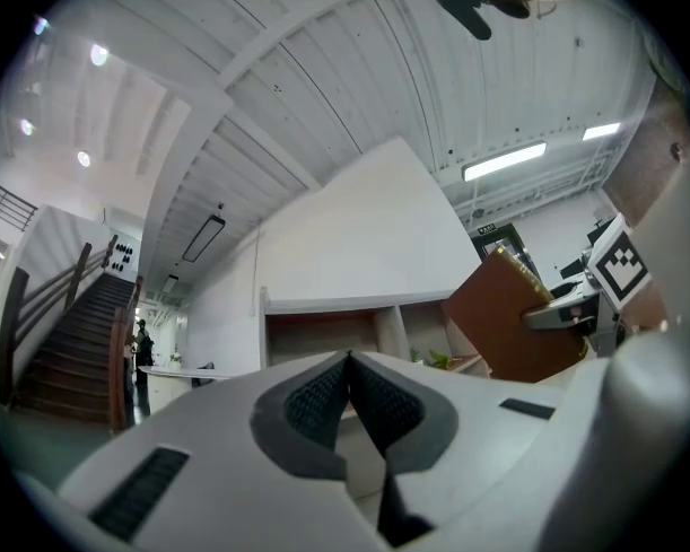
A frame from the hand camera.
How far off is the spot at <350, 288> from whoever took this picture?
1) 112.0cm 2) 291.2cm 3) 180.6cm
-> 1
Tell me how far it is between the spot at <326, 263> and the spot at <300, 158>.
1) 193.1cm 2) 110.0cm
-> 2
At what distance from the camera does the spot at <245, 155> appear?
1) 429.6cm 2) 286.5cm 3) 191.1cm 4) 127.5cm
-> 4
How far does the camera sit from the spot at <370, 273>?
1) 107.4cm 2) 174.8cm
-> 1
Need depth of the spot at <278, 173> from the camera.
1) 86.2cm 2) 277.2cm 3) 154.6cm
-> 3
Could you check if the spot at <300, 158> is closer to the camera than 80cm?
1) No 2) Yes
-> 1
